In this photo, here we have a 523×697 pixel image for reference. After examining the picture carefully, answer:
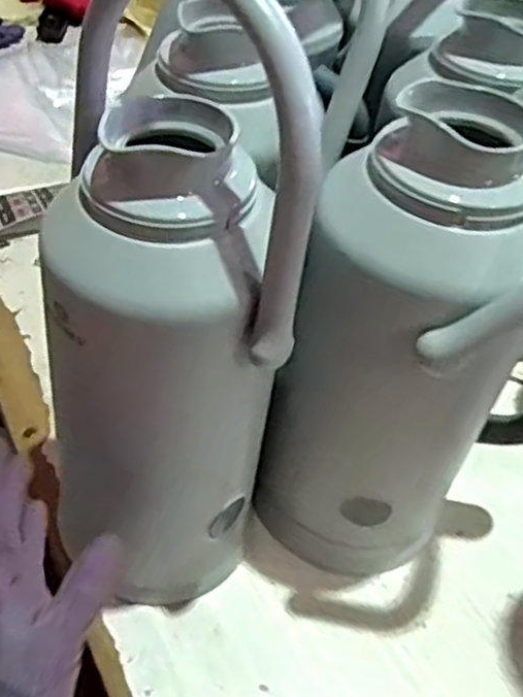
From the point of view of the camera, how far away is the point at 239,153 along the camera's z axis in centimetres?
42.3

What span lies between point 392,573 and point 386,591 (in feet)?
0.059

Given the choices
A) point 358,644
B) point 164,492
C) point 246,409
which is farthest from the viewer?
point 358,644

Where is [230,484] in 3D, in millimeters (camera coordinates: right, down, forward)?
(-24, 97, 549)

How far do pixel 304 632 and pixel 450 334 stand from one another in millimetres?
304

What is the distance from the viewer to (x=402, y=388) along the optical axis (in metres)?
0.568

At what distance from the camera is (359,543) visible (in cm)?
63.3

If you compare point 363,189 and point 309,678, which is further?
point 309,678

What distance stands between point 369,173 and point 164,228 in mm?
140

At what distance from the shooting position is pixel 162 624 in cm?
60.2

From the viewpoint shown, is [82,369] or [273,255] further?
[82,369]

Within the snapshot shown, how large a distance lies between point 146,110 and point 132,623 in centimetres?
39.7

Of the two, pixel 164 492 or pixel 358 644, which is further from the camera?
pixel 358 644

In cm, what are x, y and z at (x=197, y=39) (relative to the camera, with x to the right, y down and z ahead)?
(-4.5, -21.9, 51.1)

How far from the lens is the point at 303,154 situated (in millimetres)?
355

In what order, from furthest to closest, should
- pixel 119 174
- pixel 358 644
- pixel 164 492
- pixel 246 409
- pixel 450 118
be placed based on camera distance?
pixel 358 644 > pixel 164 492 > pixel 246 409 > pixel 450 118 > pixel 119 174

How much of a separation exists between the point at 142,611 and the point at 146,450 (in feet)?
0.494

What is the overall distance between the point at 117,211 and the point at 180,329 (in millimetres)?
80

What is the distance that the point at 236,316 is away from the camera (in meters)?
0.422

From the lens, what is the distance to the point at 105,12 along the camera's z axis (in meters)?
0.408

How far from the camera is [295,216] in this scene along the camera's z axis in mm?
374

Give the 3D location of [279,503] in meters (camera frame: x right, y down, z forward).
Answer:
(0.012, 0.128, 0.642)

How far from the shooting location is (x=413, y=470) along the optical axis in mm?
591
